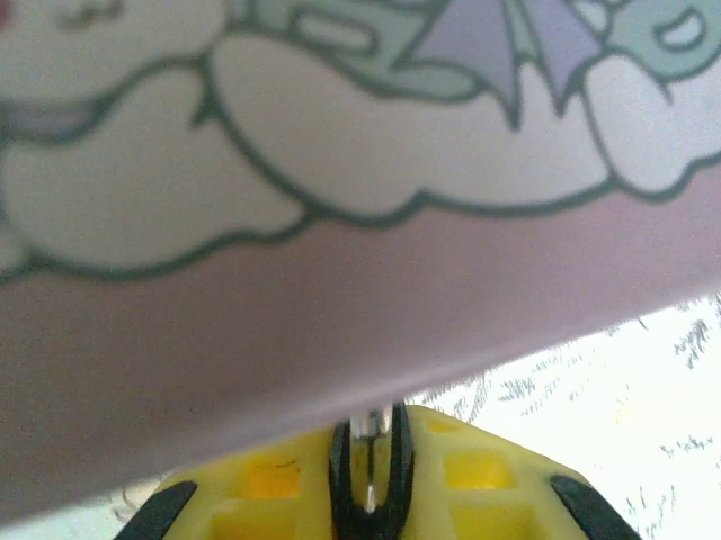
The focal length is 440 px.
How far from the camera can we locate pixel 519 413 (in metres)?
0.12

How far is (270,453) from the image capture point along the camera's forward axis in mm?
71

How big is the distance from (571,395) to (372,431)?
0.263 ft

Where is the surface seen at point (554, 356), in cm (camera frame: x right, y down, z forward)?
(5.3, 2.4, 12.1)

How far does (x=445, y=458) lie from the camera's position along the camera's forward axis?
0.07 m

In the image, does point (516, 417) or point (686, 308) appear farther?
point (686, 308)

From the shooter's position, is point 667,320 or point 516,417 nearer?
point 516,417

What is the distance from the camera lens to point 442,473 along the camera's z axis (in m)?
0.06

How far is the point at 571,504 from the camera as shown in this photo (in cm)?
5.8

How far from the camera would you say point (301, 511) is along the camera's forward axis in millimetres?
58

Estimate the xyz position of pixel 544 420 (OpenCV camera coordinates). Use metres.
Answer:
(0.049, 0.041, 0.120)

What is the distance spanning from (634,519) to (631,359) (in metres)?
0.05

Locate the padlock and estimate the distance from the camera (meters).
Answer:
(370,431), 0.068 meters

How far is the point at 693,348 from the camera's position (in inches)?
5.52

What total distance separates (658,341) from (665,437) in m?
0.03

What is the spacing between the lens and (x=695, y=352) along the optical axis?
0.14 meters

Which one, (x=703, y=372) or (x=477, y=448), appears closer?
(x=477, y=448)
